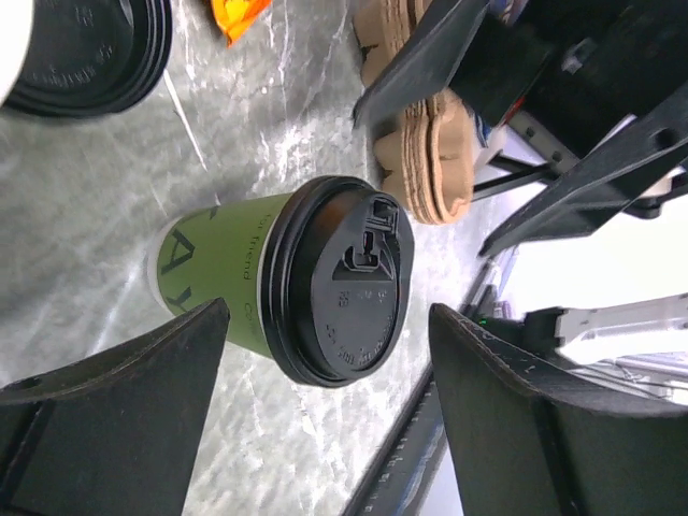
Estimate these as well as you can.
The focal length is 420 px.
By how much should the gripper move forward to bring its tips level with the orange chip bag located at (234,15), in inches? 6.8 inches
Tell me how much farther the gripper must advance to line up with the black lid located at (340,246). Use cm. 2.1 centimeters
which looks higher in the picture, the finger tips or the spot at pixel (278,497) the finger tips
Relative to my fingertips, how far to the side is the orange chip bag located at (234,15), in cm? left by 5.7 centimeters
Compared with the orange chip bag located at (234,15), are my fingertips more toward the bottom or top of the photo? bottom
